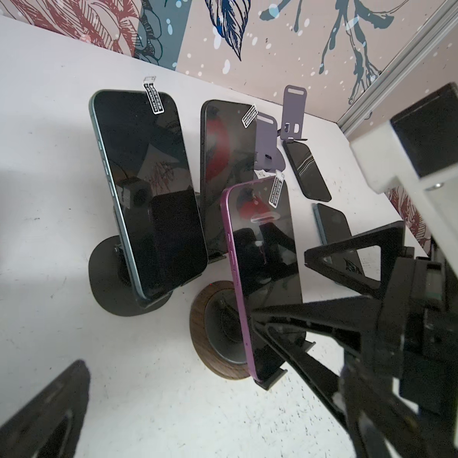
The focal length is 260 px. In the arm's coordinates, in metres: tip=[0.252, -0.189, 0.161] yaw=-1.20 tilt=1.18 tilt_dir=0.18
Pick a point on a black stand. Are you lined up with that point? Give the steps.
Black stand: pixel (113, 293)
Going straight down, the gripper lands at: (126, 410)
Gap right in the image ≈ -0.028 m
Gap up in the image ≈ 0.084 m
Image right, in the arm's axes = (cos(yaw), sin(yaw)) = (cos(-1.20), sin(-1.20)) = (0.362, -0.932)
Image up, in the arm's axes = (-sin(yaw), cos(yaw)) = (0.932, 0.362)
Move = gap right · image right + gap up · image up = -0.028 · (0.362, -0.932) + 0.084 · (0.932, 0.362) = (0.068, 0.057) m
Target = tip + move = (0.252, -0.189) + (0.068, 0.057) = (0.320, -0.132) m
Distance to move = √(0.068² + 0.057²) = 0.089 m
Lined up (within 0.02 m)? 0.089 ≥ 0.02, so no
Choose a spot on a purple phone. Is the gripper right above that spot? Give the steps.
Purple phone: pixel (258, 226)
Going straight down, the gripper lands at: (126, 410)
Gap right in the image ≈ 0.056 m
Gap up in the image ≈ 0.103 m
Image right, in the arm's axes = (cos(yaw), sin(yaw)) = (cos(-1.20), sin(-1.20)) = (0.362, -0.932)
Image up, in the arm's axes = (-sin(yaw), cos(yaw)) = (0.932, 0.362)
Move = gap right · image right + gap up · image up = 0.056 · (0.362, -0.932) + 0.103 · (0.932, 0.362) = (0.116, -0.015) m
Target = tip + move = (0.252, -0.189) + (0.116, -0.015) = (0.368, -0.204) m
Distance to move = √(0.116² + (-0.015)²) = 0.117 m
Lined up (within 0.02 m)? 0.117 ≥ 0.02, so no
